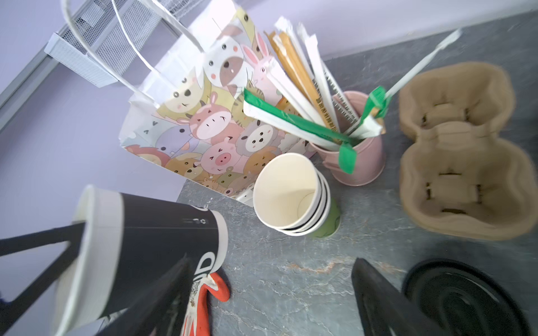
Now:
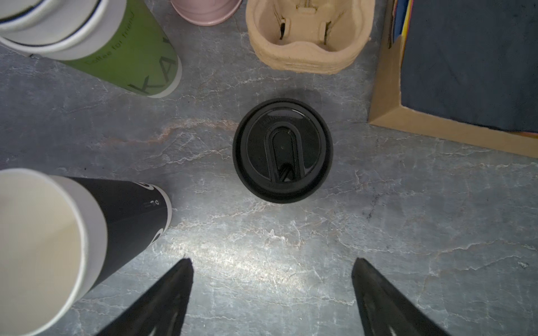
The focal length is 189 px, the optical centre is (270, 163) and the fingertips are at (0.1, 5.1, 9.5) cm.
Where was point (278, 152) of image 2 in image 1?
[454, 320]
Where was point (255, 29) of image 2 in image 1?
[411, 206]
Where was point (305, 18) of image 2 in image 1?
[451, 182]
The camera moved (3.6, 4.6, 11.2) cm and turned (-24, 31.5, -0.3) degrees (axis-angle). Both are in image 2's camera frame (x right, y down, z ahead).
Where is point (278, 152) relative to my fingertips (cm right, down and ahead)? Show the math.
Same point in image 1: (454, 320)
Lens distortion: small, but non-square pixels can throw off triangulation
Estimated depth: about 15.9 cm
Right of the camera = (x - centre x) * depth / focal length = (278 - 270) * 15.9 / 189 = 0.7 cm
Down from the camera = (y - centre y) * depth / focal length = (152 - 163) * 15.9 / 189 = -0.9 cm
From the fingertips = (right, down, depth) - fingertips = (0.7, -0.9, 15.9) - (0.1, 5.1, 9.5) = (0.6, -6.0, 6.4) cm
Would the fingertips close on that exact spot? no
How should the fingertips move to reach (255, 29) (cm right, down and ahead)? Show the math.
Same point in image 1: (411, 206)
Lens distortion: small, but non-square pixels can throw off triangulation
Estimated depth: about 15.6 cm
Right of the camera: about -1.2 cm
Down from the camera: about -10.4 cm
From the fingertips = (right, down, depth) - fingertips = (-1.2, -10.4, 15.6) - (0.1, 5.1, 9.5) = (-1.3, -15.5, 6.1) cm
Would the fingertips close on that exact spot? no
